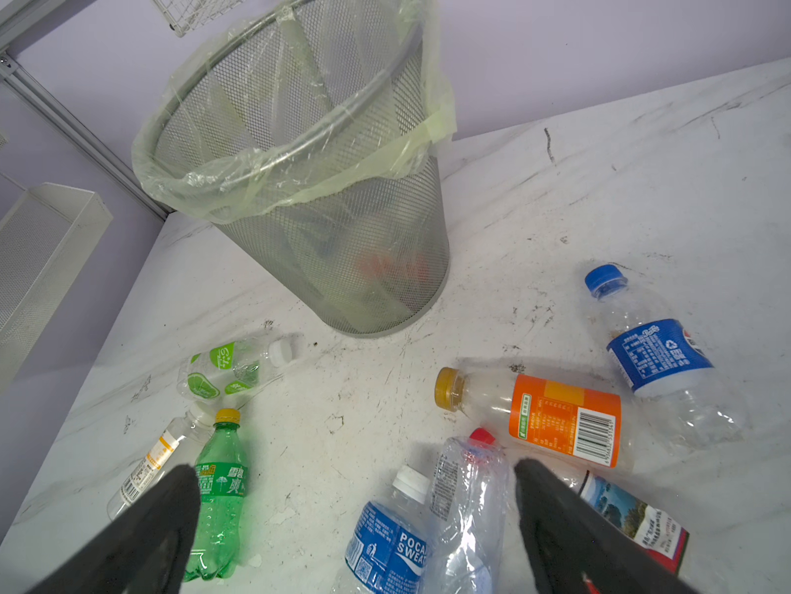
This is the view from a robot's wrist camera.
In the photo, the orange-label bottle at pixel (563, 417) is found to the right of the gripper.
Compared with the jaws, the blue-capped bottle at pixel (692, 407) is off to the right.
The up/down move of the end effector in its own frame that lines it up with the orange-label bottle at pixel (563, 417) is 122 millimetres down.
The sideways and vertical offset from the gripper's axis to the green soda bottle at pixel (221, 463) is 146 millimetres left and 248 millimetres down.
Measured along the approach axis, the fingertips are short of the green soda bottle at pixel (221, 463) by 193 millimetres.
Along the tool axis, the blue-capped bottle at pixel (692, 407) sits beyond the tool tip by 119 millimetres.
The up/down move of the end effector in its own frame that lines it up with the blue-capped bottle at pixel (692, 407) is 97 millimetres down.
